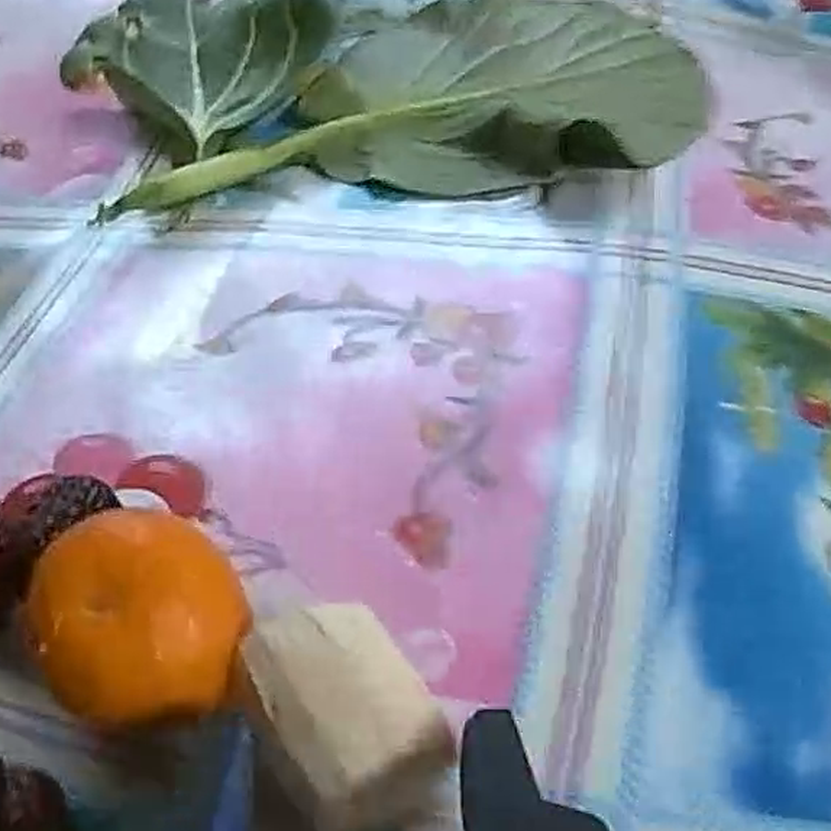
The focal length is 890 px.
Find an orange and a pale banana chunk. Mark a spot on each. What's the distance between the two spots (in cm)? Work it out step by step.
Orange: at (138, 617), depth ≈ 12.3 cm
Pale banana chunk: at (351, 715), depth ≈ 11.7 cm
Difference in the image plane ≈ 3.2 cm
Depth difference = 12.3 - 11.7 = 0.6 cm
Total distance = √(difference in the image plane² + depth difference²) = √(3.2² + 0.6²) = 3.3 cm
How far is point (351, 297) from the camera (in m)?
0.207
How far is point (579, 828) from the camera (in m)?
0.094
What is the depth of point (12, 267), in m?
0.241
